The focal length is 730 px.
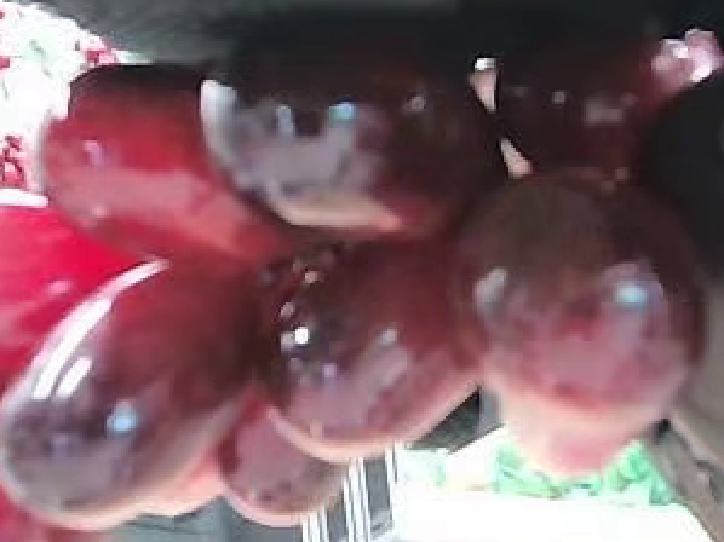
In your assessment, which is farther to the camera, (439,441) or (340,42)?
(439,441)

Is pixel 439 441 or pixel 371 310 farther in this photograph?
pixel 439 441

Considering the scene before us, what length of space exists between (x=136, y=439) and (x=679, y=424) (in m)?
0.053

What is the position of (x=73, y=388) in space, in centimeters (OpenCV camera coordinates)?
(-2.6, 1.0, 6.6)

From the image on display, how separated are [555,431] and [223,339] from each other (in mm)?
33

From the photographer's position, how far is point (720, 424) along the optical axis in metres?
0.070

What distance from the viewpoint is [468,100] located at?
7.0cm

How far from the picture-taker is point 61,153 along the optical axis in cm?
7.6

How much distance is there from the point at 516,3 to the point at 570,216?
19mm

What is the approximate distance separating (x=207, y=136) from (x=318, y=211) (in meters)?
0.014

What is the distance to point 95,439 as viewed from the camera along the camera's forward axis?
65mm

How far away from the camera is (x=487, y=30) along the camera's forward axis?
0.069 metres

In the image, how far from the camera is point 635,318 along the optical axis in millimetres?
60

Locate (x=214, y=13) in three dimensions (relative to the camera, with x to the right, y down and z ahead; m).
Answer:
(-0.013, -0.022, 0.064)

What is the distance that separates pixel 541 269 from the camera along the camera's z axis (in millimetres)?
64

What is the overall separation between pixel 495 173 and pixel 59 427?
0.154 feet

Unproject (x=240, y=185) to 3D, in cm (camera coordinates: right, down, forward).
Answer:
(-1.2, -0.8, 7.0)

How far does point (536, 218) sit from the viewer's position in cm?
6.7

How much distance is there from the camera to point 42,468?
0.064 meters

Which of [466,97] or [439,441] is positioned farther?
[439,441]
